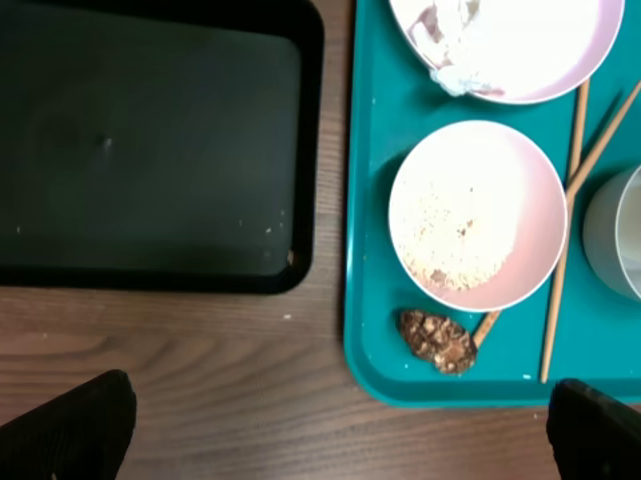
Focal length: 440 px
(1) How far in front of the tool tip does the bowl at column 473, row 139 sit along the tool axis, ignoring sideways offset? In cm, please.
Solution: 21.2
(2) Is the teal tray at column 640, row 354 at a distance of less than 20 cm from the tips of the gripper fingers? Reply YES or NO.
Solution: NO
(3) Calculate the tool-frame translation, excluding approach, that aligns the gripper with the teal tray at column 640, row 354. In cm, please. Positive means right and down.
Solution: 23.9, 16.1
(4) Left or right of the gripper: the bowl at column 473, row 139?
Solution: right
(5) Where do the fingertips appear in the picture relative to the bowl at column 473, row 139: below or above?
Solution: below
